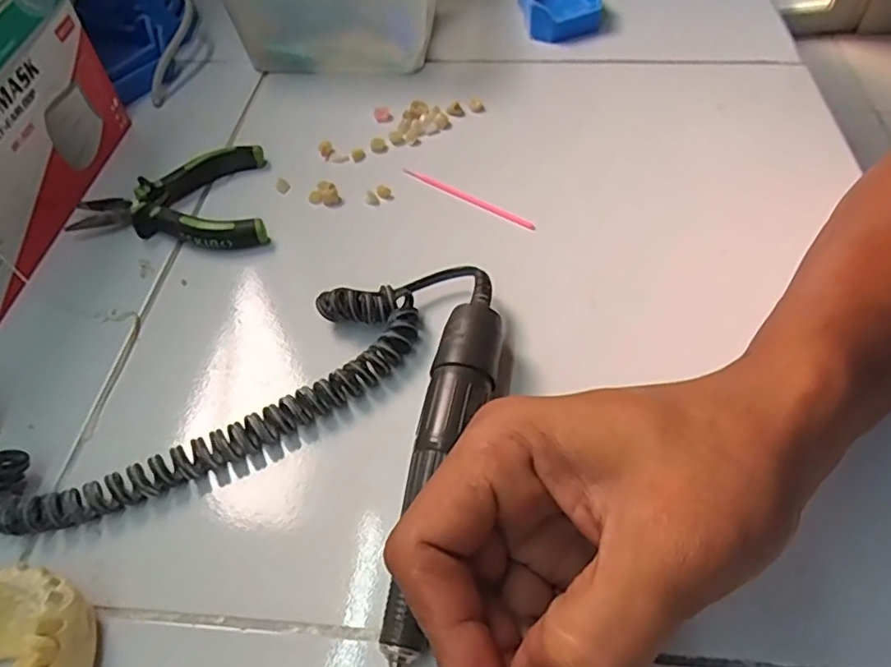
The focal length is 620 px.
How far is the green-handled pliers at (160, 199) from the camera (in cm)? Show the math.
Opposite edges: (66, 229), (264, 223)
True span across the line of sight ≈ 11.9 cm
Span in the image = √((264 - 66)² + (229 - 223)²) = 198 px
Distance = focal length × true span / span in the image = 620 × 11.9 / 198 = 37.3 cm
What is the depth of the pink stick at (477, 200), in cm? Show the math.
Opposite edges: (403, 169), (535, 228)
True span across the line of sight ≈ 8.6 cm
Span in the image = √((535 - 403)² + (228 - 169)²) = 145 px
Distance = focal length × true span / span in the image = 620 × 8.6 / 145 = 36.8 cm
